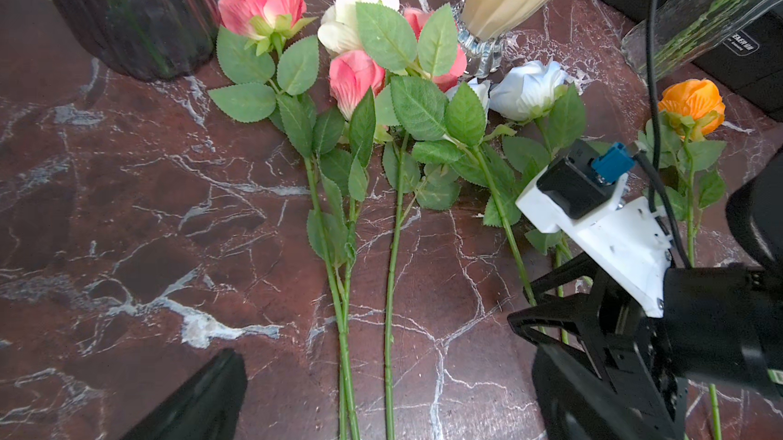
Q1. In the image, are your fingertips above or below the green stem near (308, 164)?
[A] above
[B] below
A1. B

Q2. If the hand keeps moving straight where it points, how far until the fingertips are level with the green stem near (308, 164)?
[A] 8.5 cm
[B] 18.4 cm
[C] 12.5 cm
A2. B

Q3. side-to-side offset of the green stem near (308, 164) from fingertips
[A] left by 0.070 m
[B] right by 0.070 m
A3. A

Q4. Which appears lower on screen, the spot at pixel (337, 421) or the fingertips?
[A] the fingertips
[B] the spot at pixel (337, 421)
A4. B

